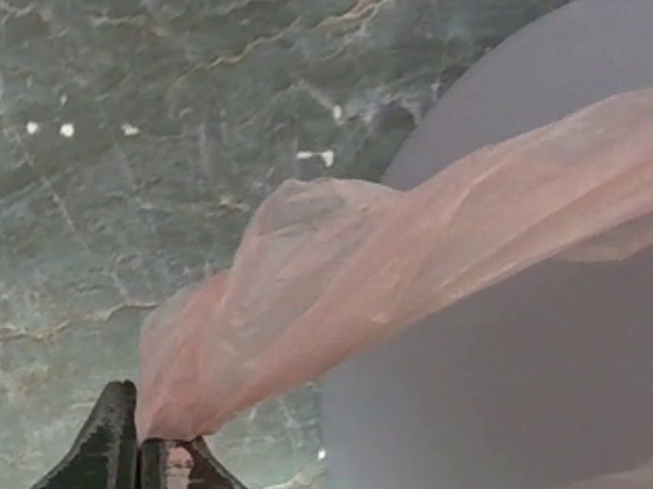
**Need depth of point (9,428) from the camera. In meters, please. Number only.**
0.191

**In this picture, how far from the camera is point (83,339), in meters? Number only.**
0.195

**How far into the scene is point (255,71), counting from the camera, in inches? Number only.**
7.9

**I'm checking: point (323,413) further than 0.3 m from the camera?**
no

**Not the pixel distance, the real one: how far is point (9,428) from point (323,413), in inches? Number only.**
3.1

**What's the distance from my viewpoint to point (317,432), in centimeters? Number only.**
22.6

